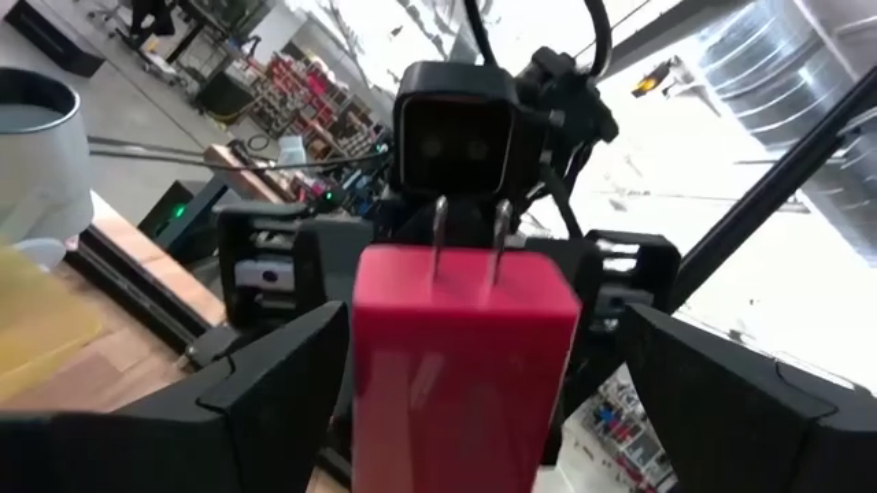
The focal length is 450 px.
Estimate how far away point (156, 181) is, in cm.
301.1
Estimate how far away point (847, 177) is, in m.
2.117
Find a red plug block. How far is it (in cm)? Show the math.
Location: (463, 337)
Opposite edges: (355, 369), (563, 369)
Apparent span = 563 - 355 = 208 px
True span: about 4.2 cm
Depth = focal length * true span / apparent span = 450 * 4.2 / 208 = 9.1 cm
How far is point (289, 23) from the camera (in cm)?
482.1
